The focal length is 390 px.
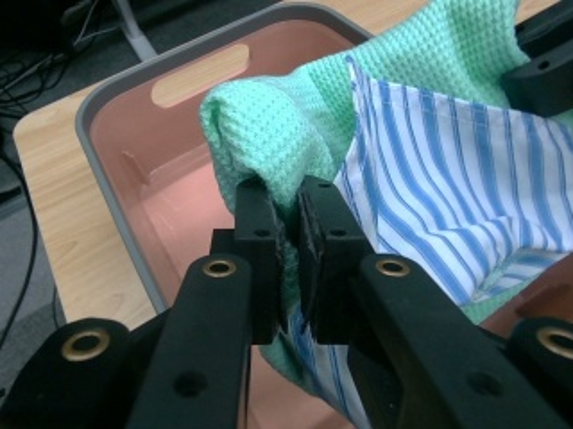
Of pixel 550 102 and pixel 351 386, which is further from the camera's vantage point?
pixel 550 102

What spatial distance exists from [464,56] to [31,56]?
193.7cm

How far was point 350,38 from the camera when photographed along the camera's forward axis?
0.887 ft

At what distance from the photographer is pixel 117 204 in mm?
199

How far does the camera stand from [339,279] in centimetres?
8.1

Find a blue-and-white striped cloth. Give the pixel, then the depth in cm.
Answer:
(459, 179), 12.8 cm

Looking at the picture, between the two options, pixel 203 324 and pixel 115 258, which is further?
pixel 115 258

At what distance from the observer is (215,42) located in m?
0.277

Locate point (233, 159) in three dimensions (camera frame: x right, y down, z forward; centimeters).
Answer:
(-1.4, -1.4, 9.8)

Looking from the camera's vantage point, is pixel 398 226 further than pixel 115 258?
No

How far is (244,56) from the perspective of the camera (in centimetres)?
30.1

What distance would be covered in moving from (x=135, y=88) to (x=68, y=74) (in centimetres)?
155.0

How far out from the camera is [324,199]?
0.096m

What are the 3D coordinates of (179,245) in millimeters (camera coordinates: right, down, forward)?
(-78, 23, 279)

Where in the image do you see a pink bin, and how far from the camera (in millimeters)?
(145, 161), 303 millimeters

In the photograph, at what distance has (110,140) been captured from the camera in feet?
0.869

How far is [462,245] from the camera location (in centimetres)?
11.4

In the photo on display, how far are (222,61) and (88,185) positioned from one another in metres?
0.156

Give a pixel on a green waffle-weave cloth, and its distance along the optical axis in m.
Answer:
[276,126], 0.098 m

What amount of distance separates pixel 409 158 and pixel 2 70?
197.9 cm
